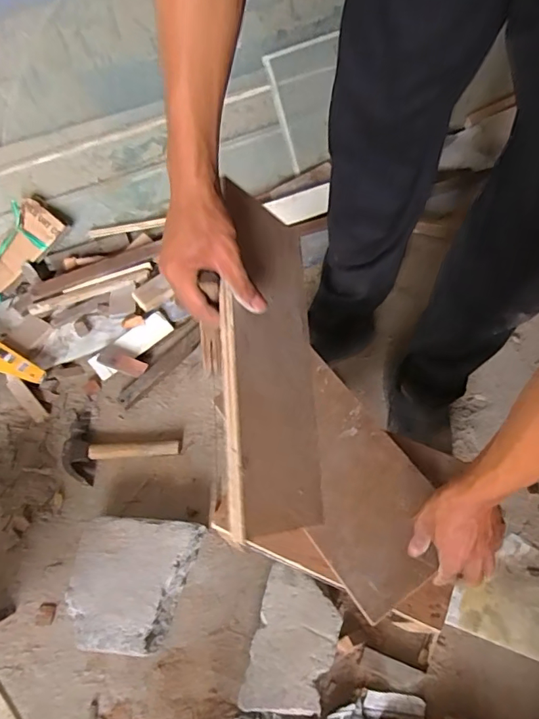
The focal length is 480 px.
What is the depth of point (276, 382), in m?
0.493
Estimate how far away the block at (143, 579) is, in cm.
79.7
